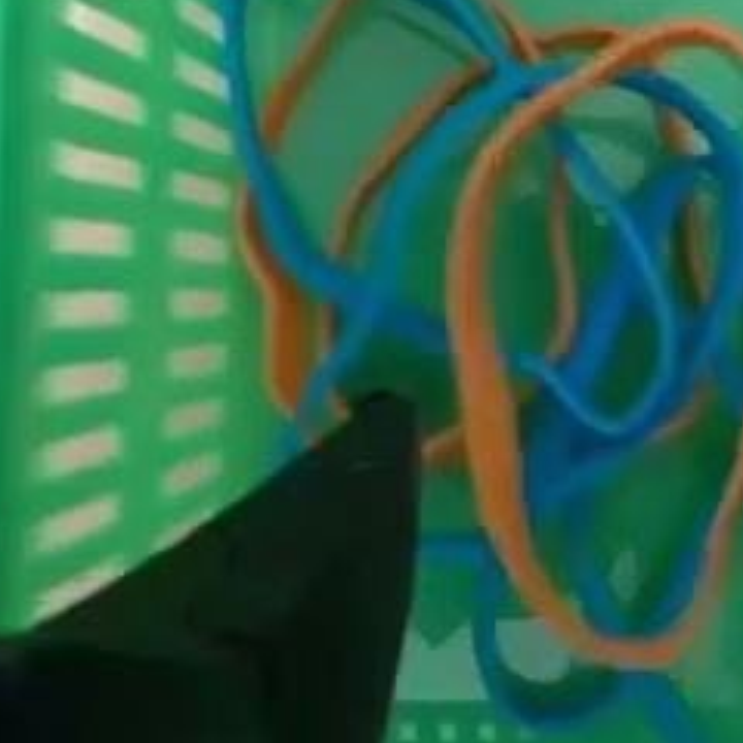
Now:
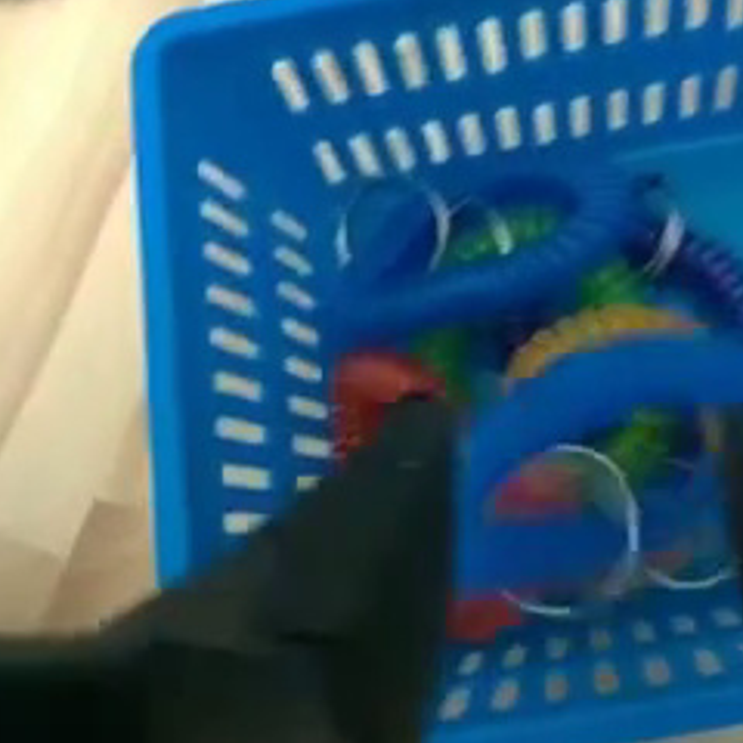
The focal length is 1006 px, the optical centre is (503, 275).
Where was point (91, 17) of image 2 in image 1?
out of view
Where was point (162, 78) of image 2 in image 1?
out of view
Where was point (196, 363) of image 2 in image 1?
moved
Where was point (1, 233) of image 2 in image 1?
out of view
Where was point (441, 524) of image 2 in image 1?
on the gripper
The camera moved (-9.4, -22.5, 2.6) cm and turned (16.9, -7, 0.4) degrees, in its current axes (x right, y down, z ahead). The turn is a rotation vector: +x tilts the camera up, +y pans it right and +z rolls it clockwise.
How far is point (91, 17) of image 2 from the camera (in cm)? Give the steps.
Same point in image 1: out of view, so can't triangulate
Depth ≈ 22.6 cm
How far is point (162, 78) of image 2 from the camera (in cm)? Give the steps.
Same point in image 1: out of view, so can't triangulate
Depth ≈ 15.1 cm
